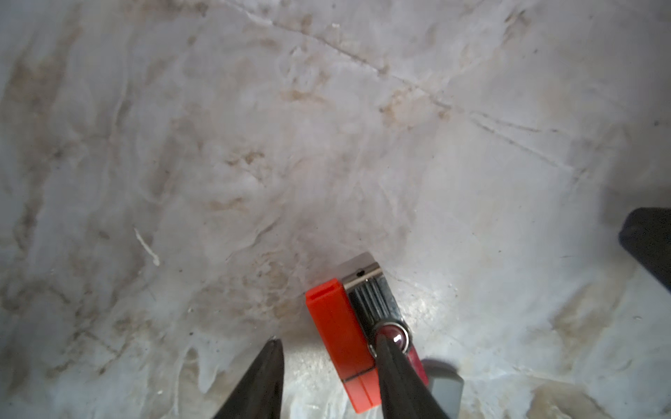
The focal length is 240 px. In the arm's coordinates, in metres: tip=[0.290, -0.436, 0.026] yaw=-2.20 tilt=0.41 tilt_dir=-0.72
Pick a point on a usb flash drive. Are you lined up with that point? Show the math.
Usb flash drive: pixel (336, 333)
Going straight down, the gripper lands at: (332, 345)
Offset right in the picture ≈ 0.001 m
Offset up in the picture ≈ 0.005 m
Picture right, in the arm's axes = (cos(yaw), sin(yaw)) = (cos(-2.20), sin(-2.20)) = (-0.589, -0.808)
Picture up, in the arm's axes = (-sin(yaw), cos(yaw)) = (0.808, -0.589)
Move = offset right · picture right + offset up · picture up = 0.001 · (-0.589, -0.808) + 0.005 · (0.808, -0.589) = (0.003, -0.004) m
New position = tip + move = (0.290, -0.436) + (0.003, -0.004) = (0.293, -0.440) m
Length of the move = √(0.003² + (-0.004)²) = 0.005 m
Lined up (within 0.02 m)? 0.005 < 0.02, so yes
